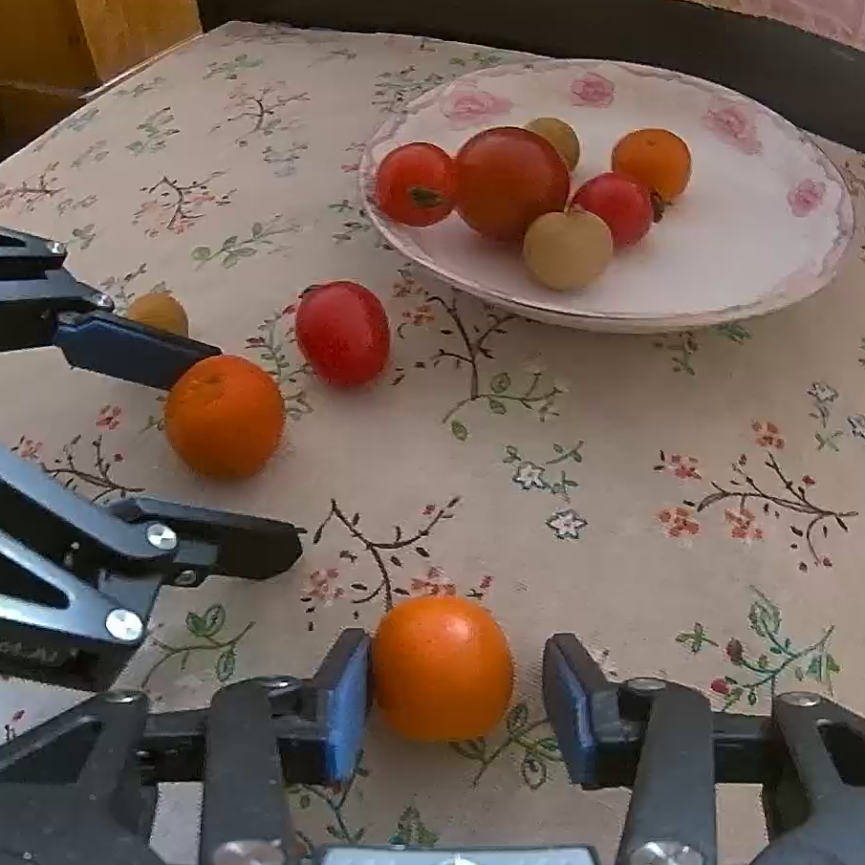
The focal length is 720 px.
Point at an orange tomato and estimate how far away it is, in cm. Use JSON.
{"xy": [443, 666], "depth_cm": 12.9}
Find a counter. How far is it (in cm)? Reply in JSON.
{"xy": [785, 489], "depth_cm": 19.3}
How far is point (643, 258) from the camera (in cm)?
24.5
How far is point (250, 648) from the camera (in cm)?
18.0
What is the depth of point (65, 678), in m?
0.121
